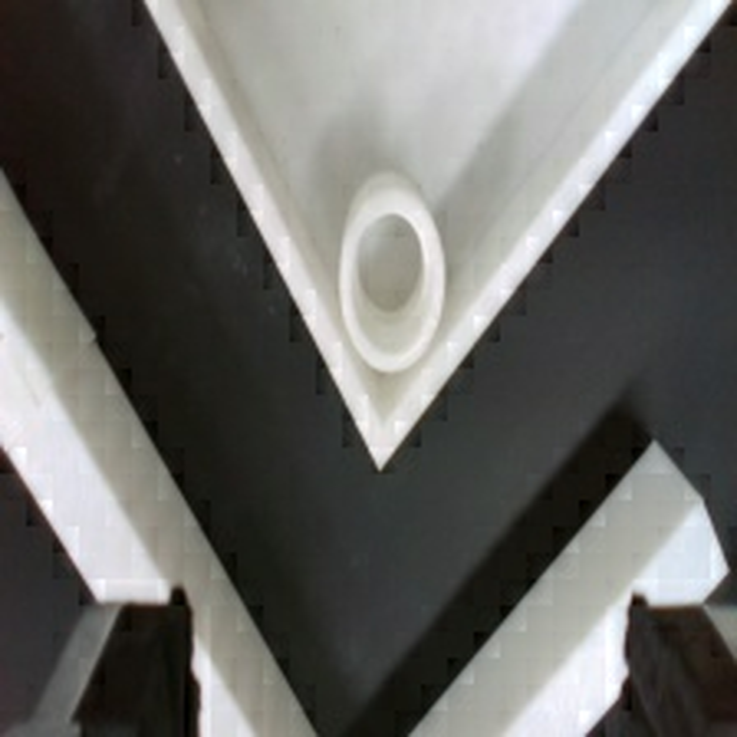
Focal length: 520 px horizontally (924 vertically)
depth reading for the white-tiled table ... not found
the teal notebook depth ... not in view
